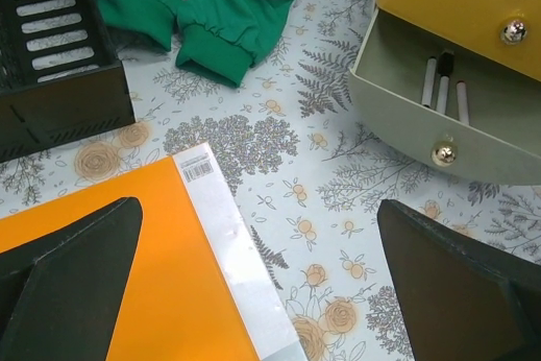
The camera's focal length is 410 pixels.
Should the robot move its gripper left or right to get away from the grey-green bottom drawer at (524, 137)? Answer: Left.
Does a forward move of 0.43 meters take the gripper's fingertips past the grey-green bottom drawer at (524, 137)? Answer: Yes.
